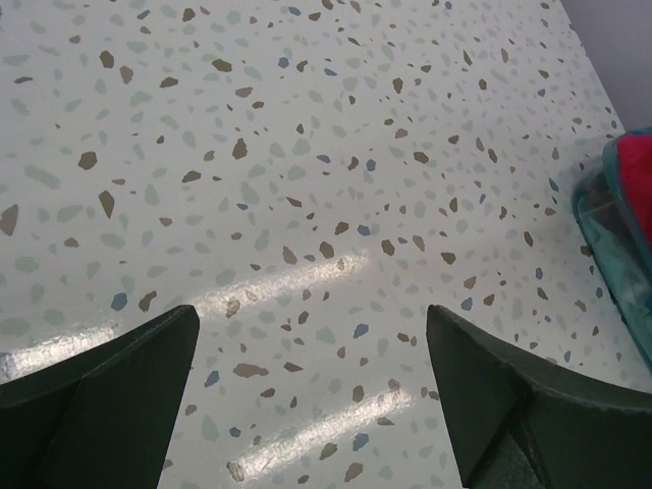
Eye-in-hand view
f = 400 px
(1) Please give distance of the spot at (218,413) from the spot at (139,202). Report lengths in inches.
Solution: 8.0 in.
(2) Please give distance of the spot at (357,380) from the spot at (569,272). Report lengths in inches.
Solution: 12.9 in.
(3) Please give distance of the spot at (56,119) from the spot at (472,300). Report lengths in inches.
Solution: 18.1 in.
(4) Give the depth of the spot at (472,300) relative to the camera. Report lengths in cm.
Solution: 45.4 cm.
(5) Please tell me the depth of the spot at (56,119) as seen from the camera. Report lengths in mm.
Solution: 362 mm.
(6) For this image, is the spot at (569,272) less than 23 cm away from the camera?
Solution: No.
